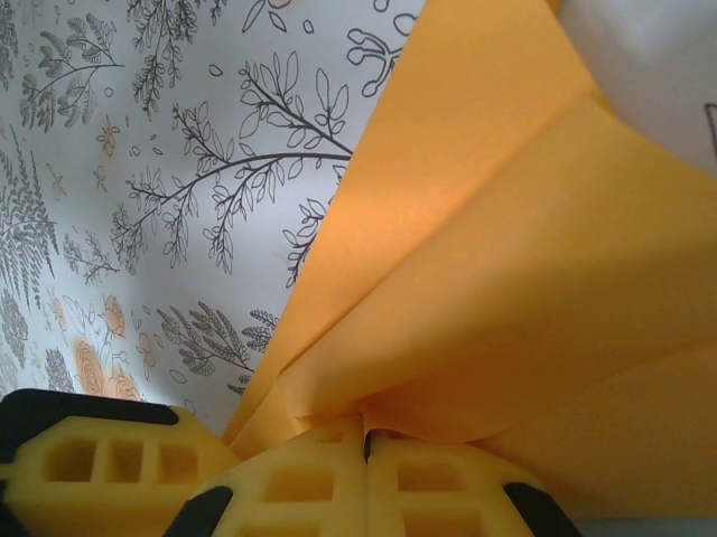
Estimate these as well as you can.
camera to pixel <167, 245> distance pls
13.7 centimetres
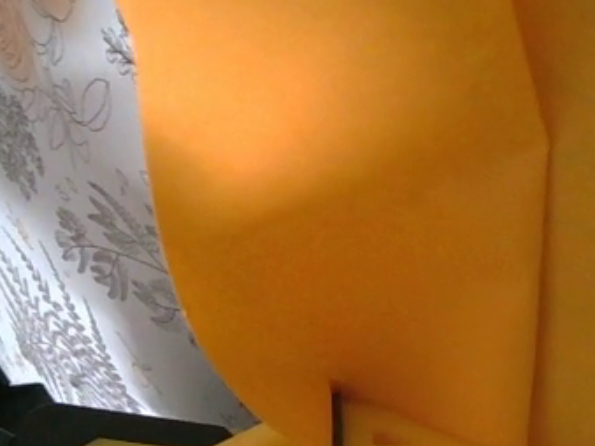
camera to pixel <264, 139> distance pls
6.4 centimetres
